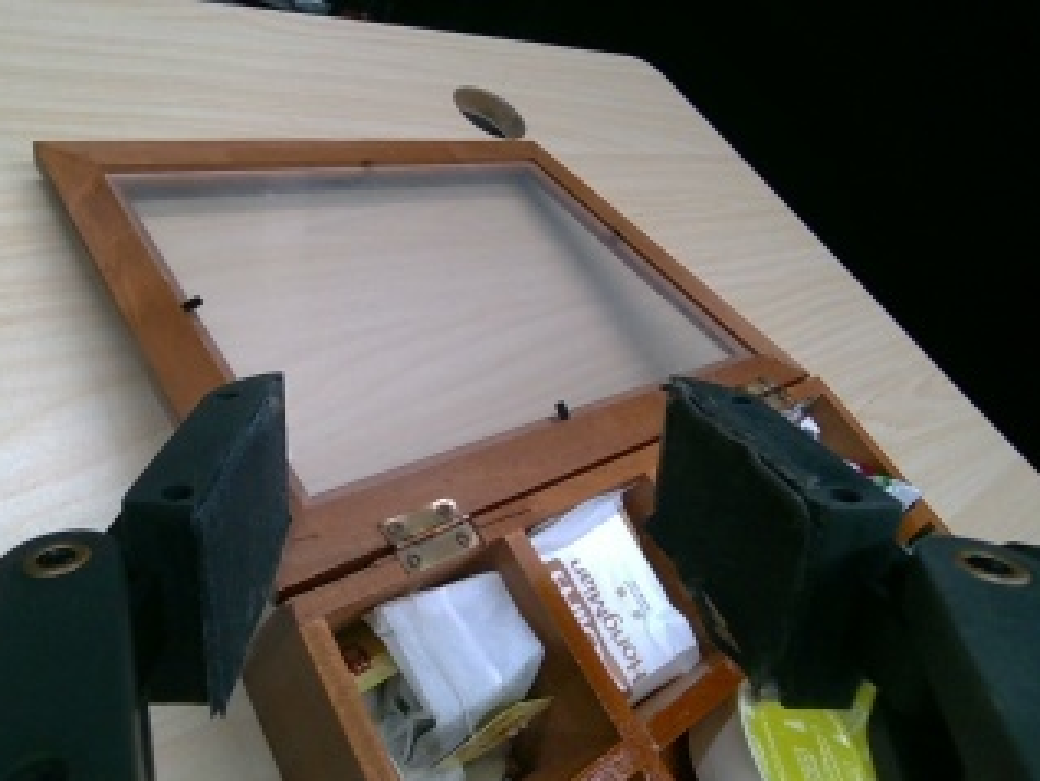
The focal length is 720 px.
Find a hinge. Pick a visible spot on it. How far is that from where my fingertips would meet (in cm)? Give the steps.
Where the fingertips would meet: pixel (477, 441), depth ~ 11.4 cm
Hinge: pixel (428, 533), depth ~ 18.1 cm
Ahead = object depth - fingertip depth = 18.1 - 11.4 = 6.7 cm
Right of the fingertips ~ -0.7 cm
Down from the fingertips ~ 2.8 cm
Distance = sqrt(ahead**2 + right**2 + down**2) = sqrt(6.7**2 + (-0.7)**2 + 2.8**2) = 7.3 cm
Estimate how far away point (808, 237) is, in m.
0.524
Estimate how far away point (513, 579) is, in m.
0.188
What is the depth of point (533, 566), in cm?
18.8
